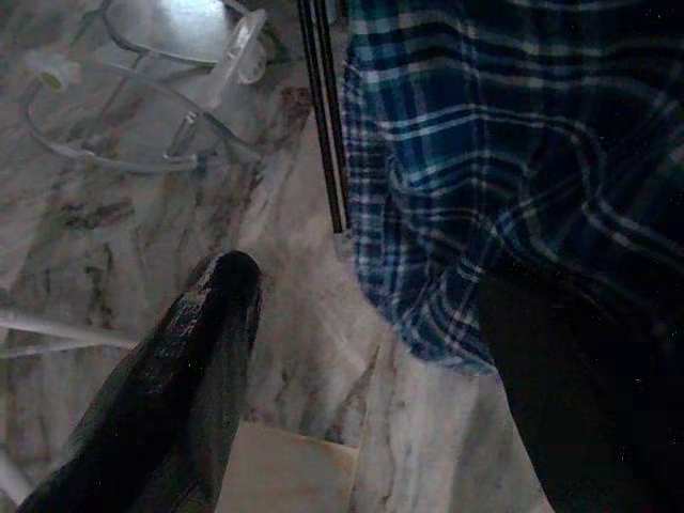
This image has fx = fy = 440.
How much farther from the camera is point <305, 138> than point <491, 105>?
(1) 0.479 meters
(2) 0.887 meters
(2)
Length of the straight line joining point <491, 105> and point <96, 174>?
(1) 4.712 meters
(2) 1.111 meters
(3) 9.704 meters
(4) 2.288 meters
(2)
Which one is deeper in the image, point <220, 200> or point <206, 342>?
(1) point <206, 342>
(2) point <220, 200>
(2)
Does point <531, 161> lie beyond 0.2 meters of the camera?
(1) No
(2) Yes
(1)
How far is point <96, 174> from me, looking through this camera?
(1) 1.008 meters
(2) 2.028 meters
(1)
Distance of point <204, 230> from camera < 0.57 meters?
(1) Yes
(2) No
(2)
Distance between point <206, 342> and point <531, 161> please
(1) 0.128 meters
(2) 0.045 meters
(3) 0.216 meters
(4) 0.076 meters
(4)
